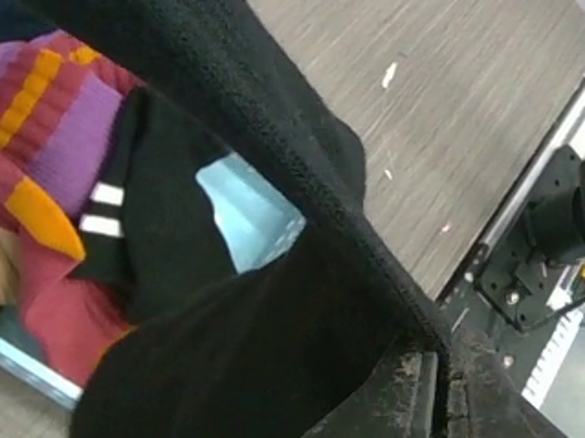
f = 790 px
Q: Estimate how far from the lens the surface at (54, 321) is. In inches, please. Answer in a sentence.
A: It's roughly 18.1 inches from the lens.
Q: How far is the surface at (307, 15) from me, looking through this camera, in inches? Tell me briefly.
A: Roughly 25.8 inches from the viewpoint.
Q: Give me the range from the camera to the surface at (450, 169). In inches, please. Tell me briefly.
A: 27.0 inches, roughly.
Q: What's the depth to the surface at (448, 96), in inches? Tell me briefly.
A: 27.9 inches, roughly.
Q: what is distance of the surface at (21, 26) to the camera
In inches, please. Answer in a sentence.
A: I'd say 18.5 inches.
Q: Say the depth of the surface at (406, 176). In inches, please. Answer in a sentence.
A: The depth is 26.1 inches.
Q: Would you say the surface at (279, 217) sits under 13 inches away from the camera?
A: No.
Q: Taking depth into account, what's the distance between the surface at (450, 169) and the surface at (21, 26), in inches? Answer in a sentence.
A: That's roughly 14.2 inches.
